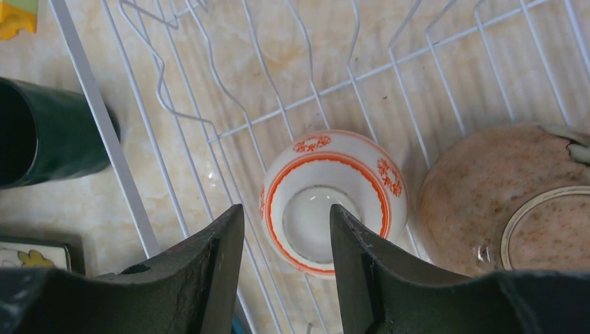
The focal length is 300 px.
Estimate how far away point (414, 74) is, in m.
0.240
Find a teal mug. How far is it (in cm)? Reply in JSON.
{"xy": [52, 147], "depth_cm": 23.4}
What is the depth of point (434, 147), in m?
0.242
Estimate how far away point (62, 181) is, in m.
0.328
